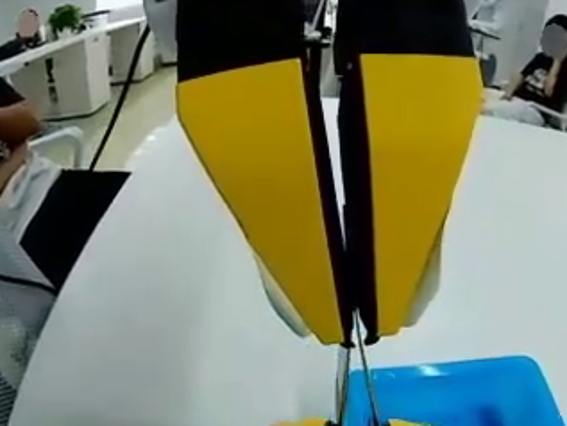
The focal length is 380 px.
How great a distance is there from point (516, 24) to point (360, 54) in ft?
15.160

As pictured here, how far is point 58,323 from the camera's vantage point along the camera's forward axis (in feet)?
0.886

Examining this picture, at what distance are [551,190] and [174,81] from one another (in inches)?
155.70

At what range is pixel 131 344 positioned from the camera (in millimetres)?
257

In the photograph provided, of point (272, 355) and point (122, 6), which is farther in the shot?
point (122, 6)

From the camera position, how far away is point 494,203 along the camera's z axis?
428mm

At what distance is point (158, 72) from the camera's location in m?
4.265

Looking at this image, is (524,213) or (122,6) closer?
(524,213)

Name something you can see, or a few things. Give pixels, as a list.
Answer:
- thin metal tweezers [367, 374]

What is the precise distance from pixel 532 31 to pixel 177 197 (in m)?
4.523

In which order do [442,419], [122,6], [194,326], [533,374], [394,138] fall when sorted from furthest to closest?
[122,6] → [194,326] → [442,419] → [533,374] → [394,138]

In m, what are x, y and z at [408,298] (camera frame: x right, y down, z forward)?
(0.021, 0.014, 0.059)

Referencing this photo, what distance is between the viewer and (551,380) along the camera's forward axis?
213 mm

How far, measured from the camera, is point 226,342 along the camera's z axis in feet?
0.857

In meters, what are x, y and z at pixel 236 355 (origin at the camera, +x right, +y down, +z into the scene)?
(-0.035, 0.098, 0.252)

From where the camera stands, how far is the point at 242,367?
0.243 m

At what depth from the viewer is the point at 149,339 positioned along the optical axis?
0.262 m

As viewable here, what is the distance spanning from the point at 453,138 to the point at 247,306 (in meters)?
0.256
